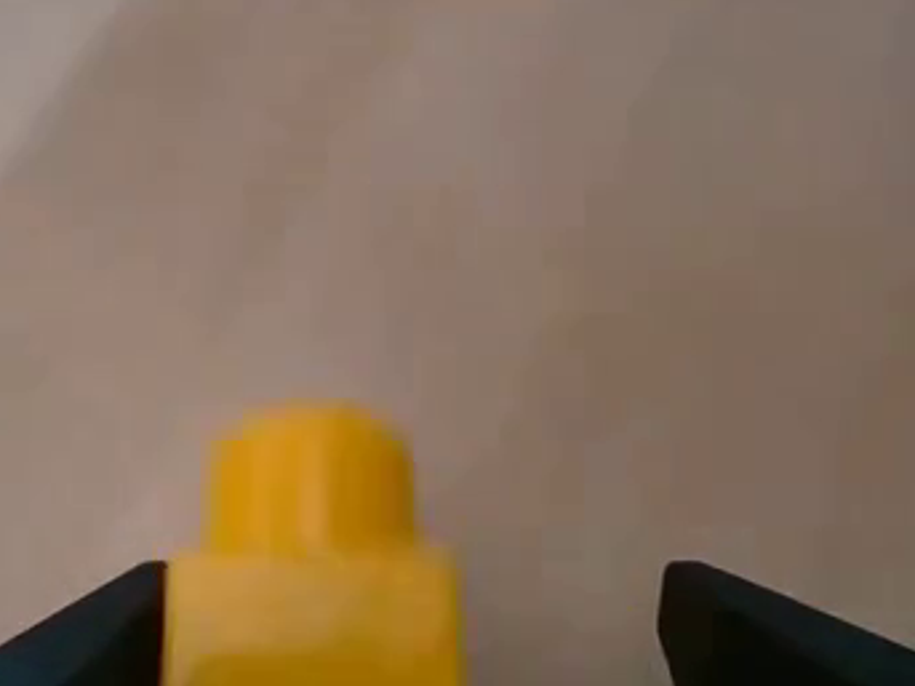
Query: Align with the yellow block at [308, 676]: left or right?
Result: From what I can see, left.
